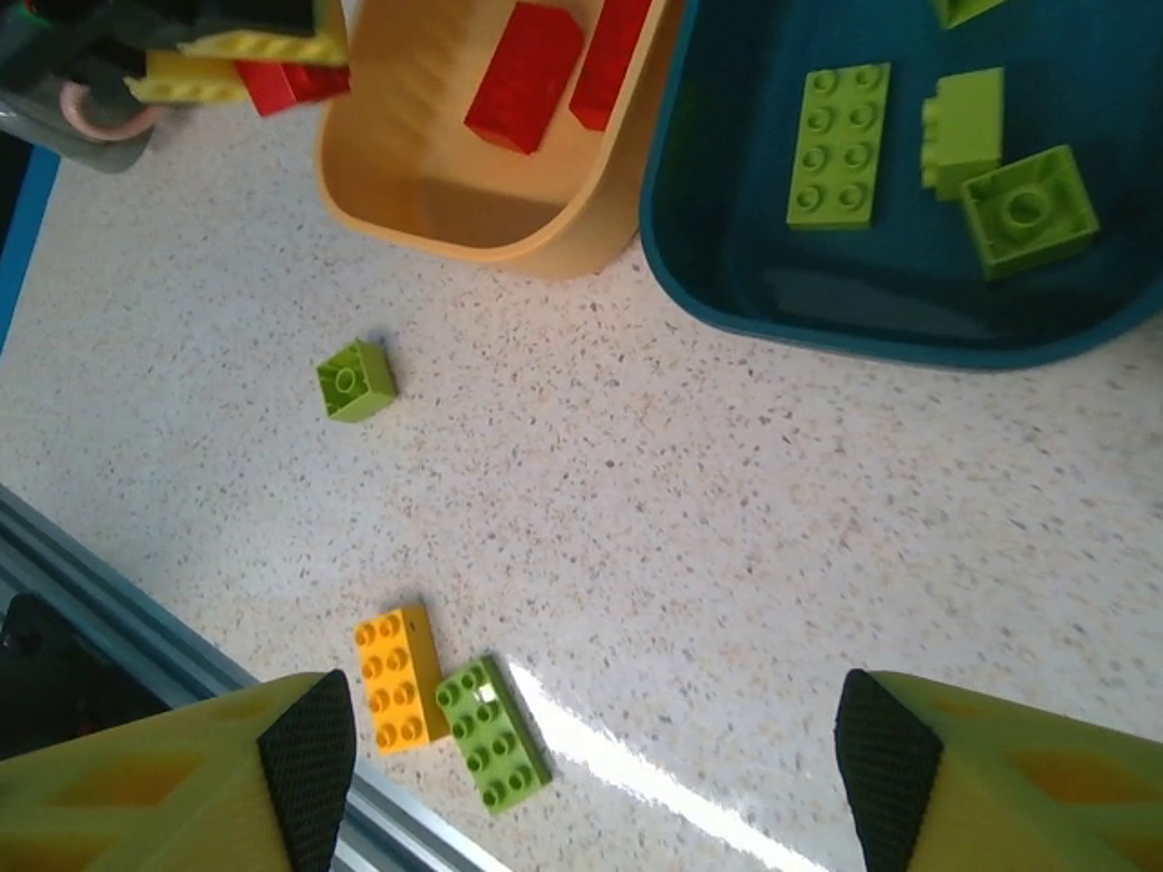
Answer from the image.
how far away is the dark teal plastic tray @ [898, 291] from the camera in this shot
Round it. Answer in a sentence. From where the picture was taken, the dark teal plastic tray @ [898, 291] is about 11 in away.
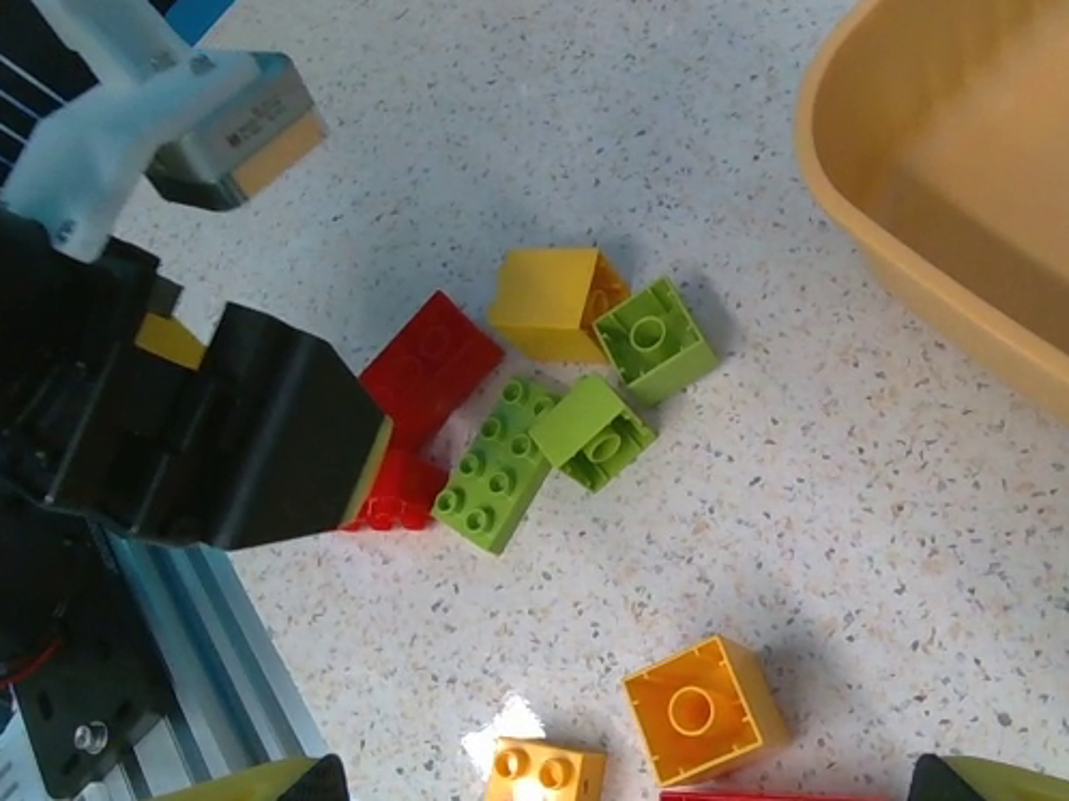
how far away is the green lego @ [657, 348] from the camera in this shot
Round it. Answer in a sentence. From where the picture was taken, the green lego @ [657, 348] is about 11 in away.
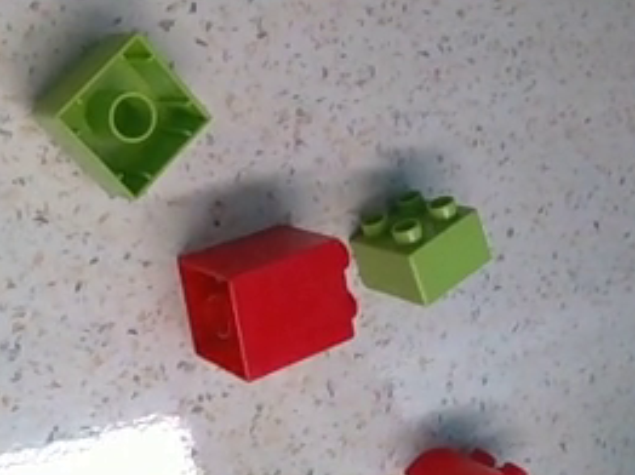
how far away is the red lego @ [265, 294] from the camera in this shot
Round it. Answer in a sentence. From where the picture was taken, the red lego @ [265, 294] is about 10 in away.
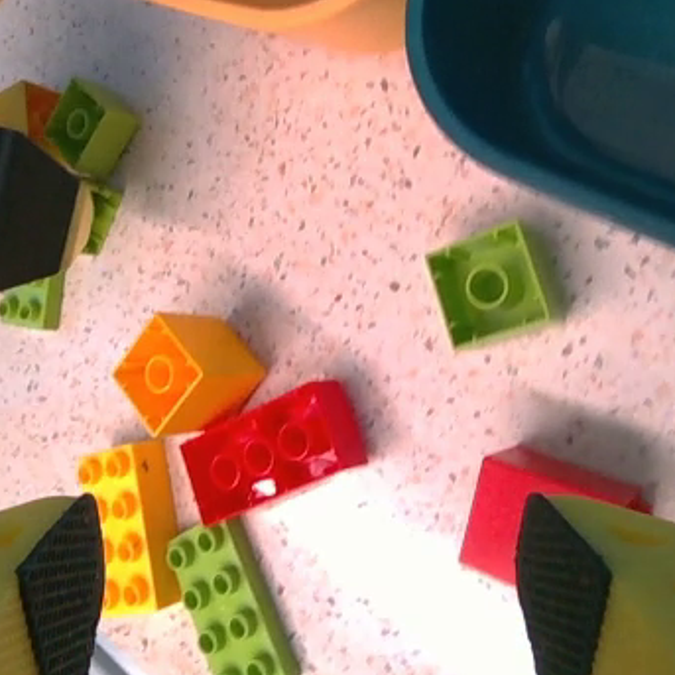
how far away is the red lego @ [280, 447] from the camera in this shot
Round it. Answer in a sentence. From where the picture was taken, the red lego @ [280, 447] is about 10 in away.
